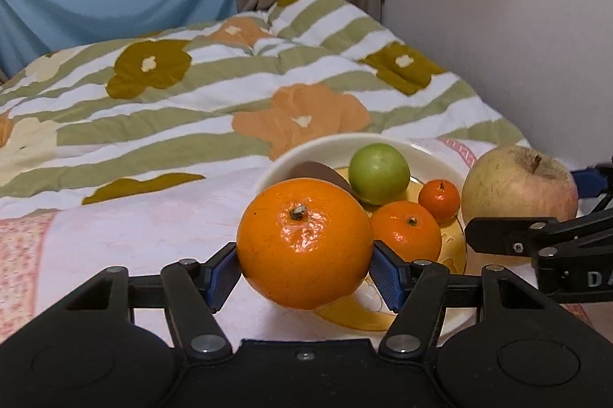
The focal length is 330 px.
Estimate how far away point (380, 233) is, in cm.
21.8
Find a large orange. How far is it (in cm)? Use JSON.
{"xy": [305, 243], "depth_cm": 12.5}
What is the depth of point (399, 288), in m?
0.11
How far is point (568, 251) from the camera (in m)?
0.08
